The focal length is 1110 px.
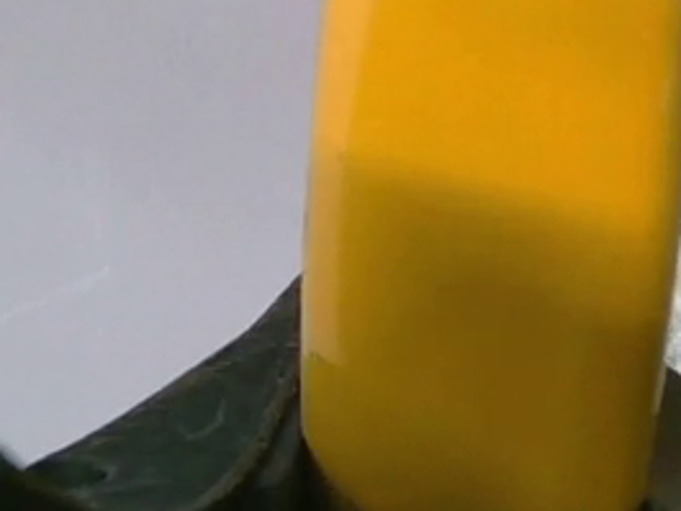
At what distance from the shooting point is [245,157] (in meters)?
0.630

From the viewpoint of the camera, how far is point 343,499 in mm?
90

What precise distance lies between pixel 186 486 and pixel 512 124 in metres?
0.032

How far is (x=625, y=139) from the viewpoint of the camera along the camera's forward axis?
0.241 ft

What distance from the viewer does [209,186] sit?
0.624 m

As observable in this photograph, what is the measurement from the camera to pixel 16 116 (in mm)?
550

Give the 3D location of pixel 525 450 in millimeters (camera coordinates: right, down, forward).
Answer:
(14, 14, 82)

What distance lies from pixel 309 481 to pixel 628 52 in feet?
0.143

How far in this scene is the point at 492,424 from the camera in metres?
0.082

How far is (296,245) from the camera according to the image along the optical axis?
672mm

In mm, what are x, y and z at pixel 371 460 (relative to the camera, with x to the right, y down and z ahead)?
(3, 15, 87)

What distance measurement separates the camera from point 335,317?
0.084 m

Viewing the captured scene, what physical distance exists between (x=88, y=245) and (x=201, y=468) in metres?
0.533

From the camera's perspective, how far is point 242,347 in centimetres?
10.7

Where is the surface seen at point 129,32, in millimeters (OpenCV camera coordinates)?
(-105, -114, 566)
